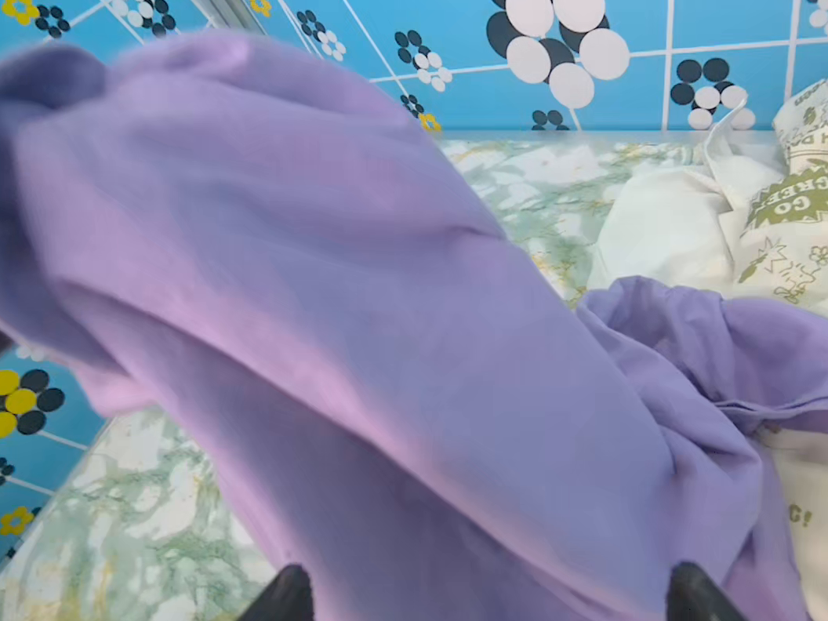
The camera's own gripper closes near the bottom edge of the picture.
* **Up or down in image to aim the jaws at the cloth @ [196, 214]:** up
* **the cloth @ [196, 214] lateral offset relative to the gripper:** left: 6.0 centimetres
